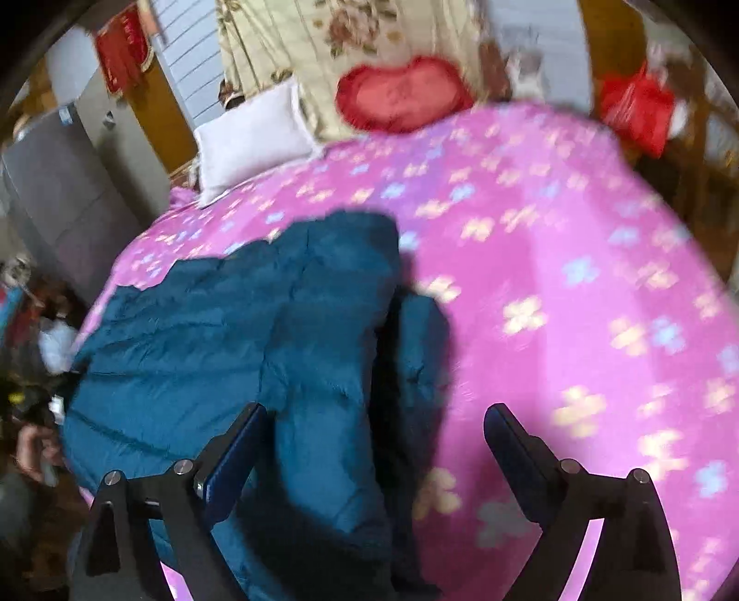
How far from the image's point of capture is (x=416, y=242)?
1.054 ft

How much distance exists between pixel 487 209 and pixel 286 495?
373mm

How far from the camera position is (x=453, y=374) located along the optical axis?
0.210 metres

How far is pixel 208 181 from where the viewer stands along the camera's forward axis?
0.724 metres

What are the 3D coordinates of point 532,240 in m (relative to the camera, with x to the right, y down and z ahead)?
(0.181, -0.099, 0.277)

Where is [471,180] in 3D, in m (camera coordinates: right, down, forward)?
(0.157, -0.234, 0.391)

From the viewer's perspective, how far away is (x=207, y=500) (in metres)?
0.060

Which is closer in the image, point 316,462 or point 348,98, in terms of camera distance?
point 316,462

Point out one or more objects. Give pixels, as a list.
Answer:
- red bag (640, 111)
- jacket (222, 333)
- grey cabinet (60, 199)

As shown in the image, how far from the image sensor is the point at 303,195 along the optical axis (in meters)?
0.513

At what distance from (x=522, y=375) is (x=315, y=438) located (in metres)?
0.160

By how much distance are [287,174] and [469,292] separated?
630 millimetres

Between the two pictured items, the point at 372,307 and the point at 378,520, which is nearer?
the point at 378,520

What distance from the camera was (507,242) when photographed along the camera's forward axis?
28.4 centimetres

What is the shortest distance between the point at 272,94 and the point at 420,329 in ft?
3.287

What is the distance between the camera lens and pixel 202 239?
21.72 inches

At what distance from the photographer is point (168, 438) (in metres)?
0.141

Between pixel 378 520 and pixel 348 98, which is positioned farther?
pixel 348 98
